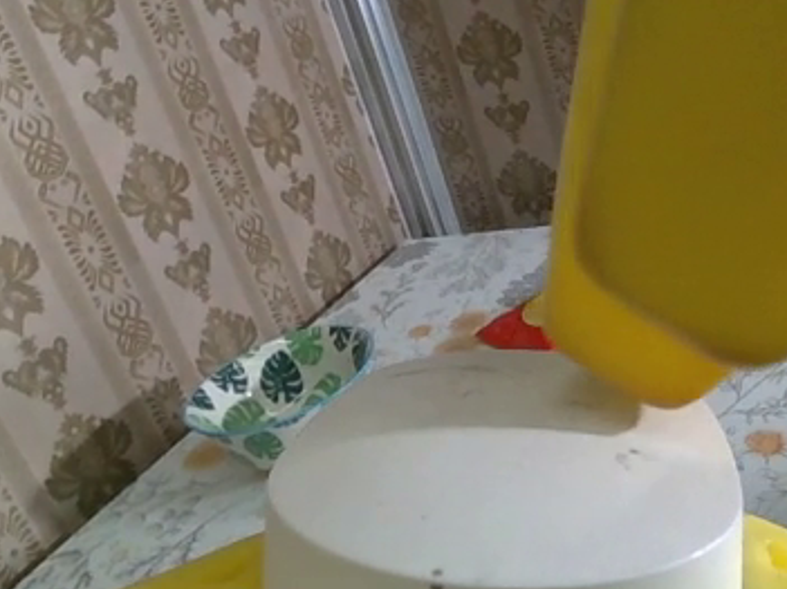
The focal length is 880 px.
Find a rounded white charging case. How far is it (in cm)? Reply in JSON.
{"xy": [507, 540], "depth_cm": 5.8}
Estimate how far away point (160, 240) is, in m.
0.641
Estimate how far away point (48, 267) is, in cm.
56.3
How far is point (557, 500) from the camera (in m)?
0.063
